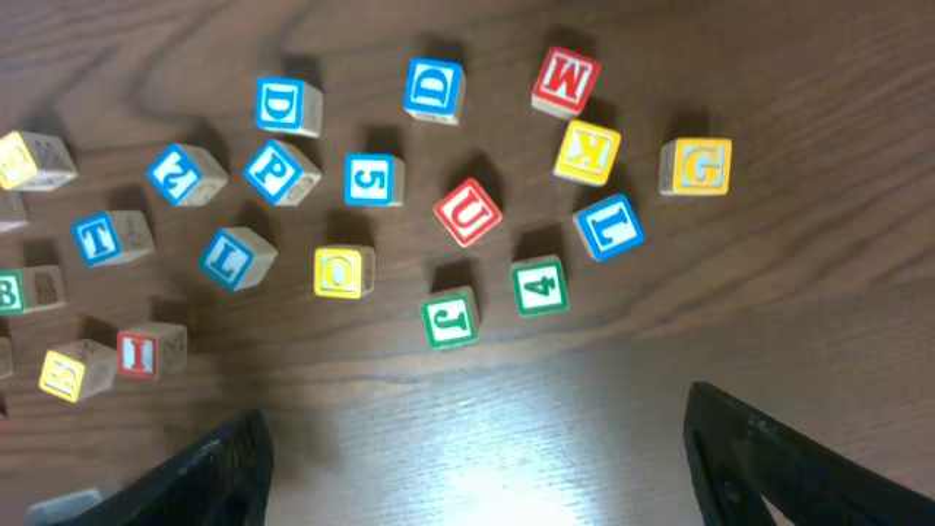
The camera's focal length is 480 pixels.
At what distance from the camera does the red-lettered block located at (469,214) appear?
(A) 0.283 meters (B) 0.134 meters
(A) 0.283 meters
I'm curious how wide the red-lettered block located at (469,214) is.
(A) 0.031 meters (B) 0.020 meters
(A) 0.031 meters
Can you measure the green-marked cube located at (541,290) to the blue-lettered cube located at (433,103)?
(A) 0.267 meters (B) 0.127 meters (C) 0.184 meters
(B) 0.127 meters
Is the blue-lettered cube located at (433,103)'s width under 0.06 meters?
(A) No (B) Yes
(B) Yes
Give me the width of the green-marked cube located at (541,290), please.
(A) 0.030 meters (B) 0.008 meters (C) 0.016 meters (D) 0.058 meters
(A) 0.030 meters
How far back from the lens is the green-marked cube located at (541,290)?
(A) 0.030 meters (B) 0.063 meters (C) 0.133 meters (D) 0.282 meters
(D) 0.282 meters
